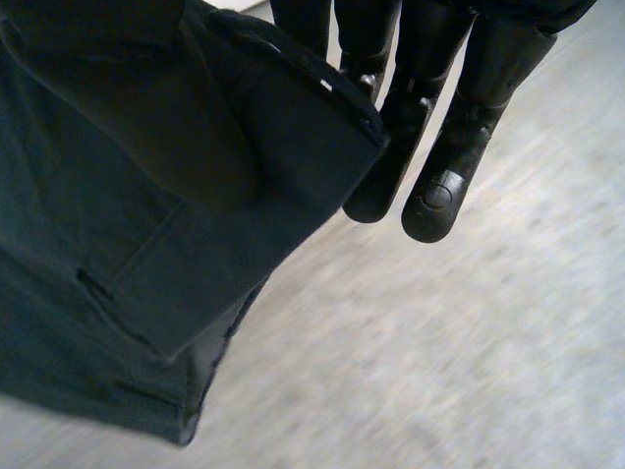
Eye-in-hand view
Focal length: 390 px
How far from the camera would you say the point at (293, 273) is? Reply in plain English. The point at (293, 273) sits 610 millimetres from the camera.
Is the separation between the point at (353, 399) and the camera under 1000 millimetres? yep
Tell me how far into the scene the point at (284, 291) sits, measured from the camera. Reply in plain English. From the viewpoint of this photo, the point at (284, 291) is 596 millimetres away.
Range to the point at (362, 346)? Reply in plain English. Seen from the camera, the point at (362, 346) lies at a depth of 561 millimetres.
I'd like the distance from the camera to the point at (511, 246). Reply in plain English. The point at (511, 246) sits 634 millimetres from the camera.
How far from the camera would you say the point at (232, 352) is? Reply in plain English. The point at (232, 352) has a depth from the camera of 553 millimetres.
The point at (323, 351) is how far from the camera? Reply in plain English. The point at (323, 351) is at a depth of 557 millimetres.
